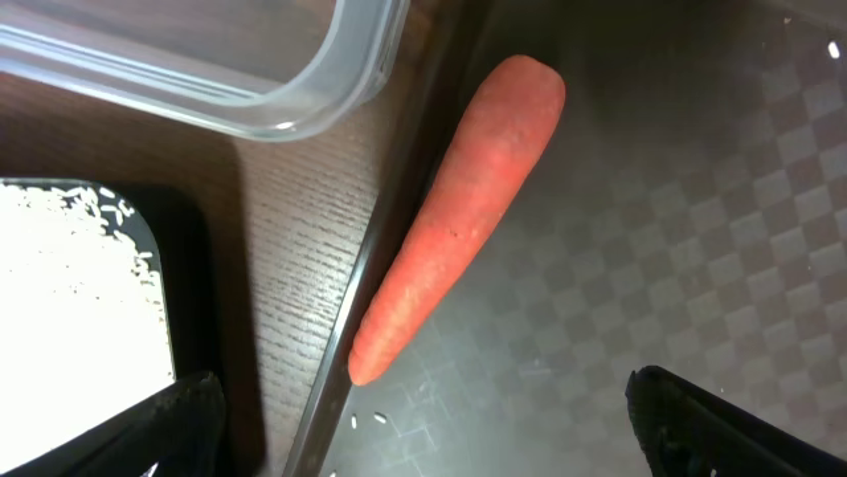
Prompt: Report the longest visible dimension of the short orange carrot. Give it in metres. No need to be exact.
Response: 0.13

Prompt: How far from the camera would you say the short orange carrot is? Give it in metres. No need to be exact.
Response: 0.14

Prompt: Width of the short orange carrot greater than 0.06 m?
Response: No

